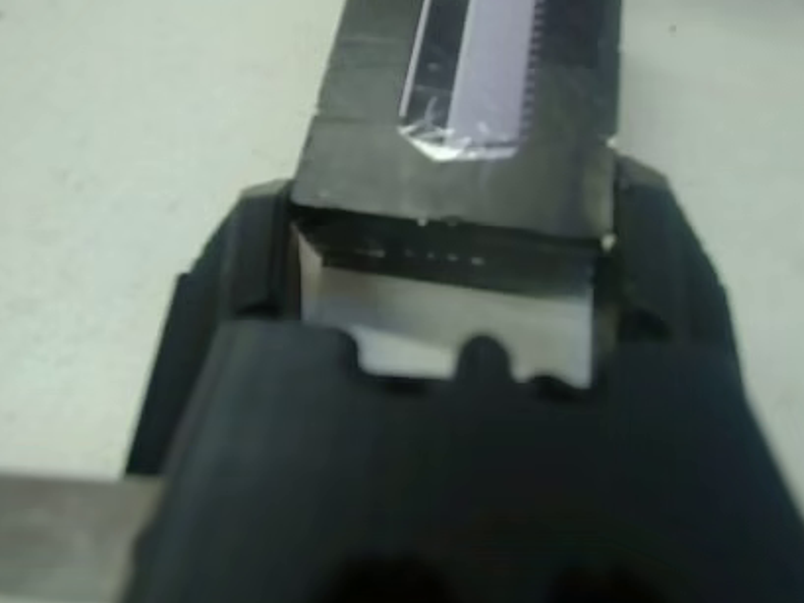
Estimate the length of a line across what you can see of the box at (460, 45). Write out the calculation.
True span ≈ 5.6 cm
Edge pixels: (334, 41), (617, 52)
Apparent span = √((617 - 334)² + (52 - 41)²) = 283 px
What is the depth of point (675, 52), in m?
0.212
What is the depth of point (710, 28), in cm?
22.4
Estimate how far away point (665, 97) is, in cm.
19.6
